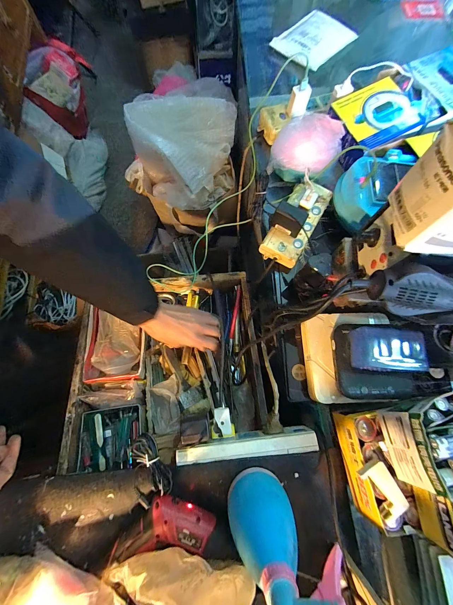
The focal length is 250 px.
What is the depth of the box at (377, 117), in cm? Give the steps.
Endpoints: (346, 130), (410, 99)
Actual size ~ 13.9 cm
Size in the image = sqrt((410 - 346)**2 + (130 - 99)**2) = 71 px
Depth = focal length * actual size / size in the image = 250 * 13.9 / 71 = 48.9 cm
